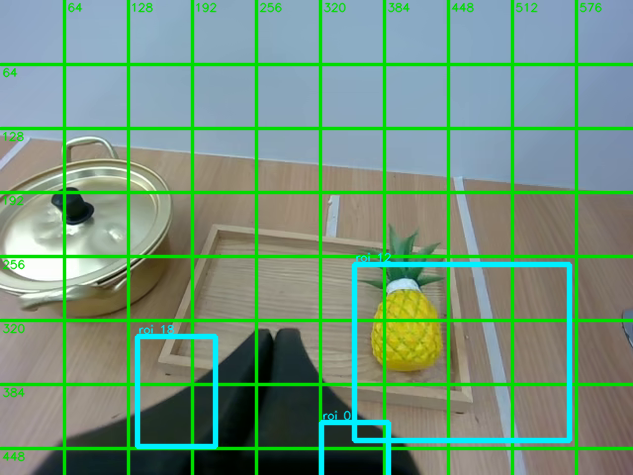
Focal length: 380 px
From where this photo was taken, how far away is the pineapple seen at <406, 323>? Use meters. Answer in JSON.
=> {"value_m": 0.30}
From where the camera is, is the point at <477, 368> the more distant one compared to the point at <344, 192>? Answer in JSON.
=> {"value": false}
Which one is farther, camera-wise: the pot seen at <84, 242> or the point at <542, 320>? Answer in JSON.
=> {"value": "point at <542, 320>"}
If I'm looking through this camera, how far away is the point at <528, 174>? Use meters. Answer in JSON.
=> {"value_m": 0.51}
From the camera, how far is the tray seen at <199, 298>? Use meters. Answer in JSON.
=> {"value_m": 0.38}
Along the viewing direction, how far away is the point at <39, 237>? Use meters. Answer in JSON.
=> {"value_m": 0.33}
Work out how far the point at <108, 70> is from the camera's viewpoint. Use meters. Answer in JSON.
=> {"value_m": 0.45}
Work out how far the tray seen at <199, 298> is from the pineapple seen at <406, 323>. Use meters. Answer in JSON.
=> {"value_m": 0.20}
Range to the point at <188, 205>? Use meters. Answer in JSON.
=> {"value_m": 0.47}
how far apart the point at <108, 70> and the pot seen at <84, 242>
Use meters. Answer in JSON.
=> {"value_m": 0.24}
